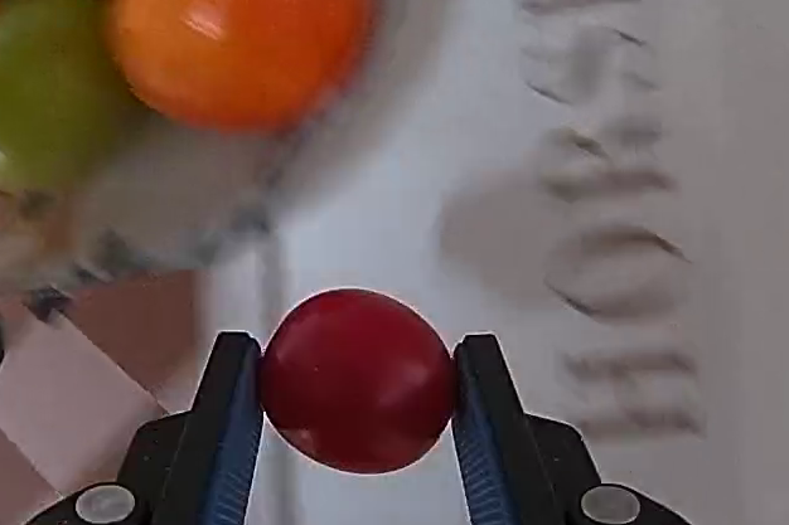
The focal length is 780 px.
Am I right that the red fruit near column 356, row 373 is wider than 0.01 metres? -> yes
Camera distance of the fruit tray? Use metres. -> about 0.208 metres
